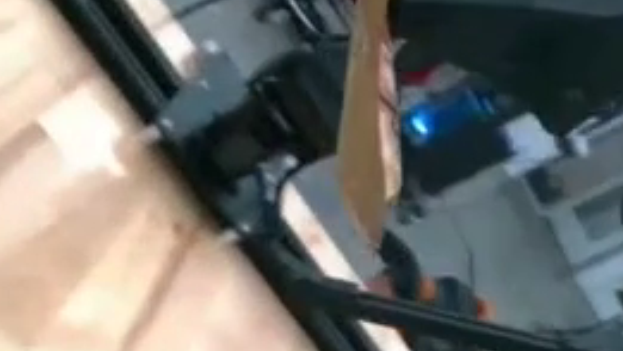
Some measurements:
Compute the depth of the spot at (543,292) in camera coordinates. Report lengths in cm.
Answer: 495.5 cm
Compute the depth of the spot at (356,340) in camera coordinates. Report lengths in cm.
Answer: 75.3 cm
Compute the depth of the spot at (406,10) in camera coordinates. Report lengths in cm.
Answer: 19.5 cm
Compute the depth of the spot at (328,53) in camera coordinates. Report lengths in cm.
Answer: 60.2 cm
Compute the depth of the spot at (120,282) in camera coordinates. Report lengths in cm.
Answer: 51.1 cm
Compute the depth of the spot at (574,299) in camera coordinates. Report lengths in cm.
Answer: 507.2 cm
